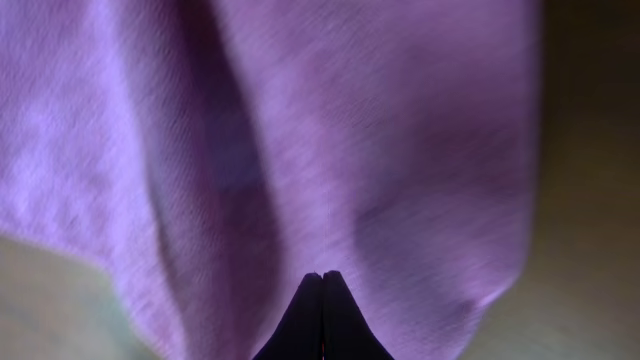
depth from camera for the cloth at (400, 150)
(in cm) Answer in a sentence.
I'd estimate 12.7 cm.
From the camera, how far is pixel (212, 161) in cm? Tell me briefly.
Approximately 13.4 cm.
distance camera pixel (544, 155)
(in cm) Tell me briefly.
About 12.4 cm from the camera.
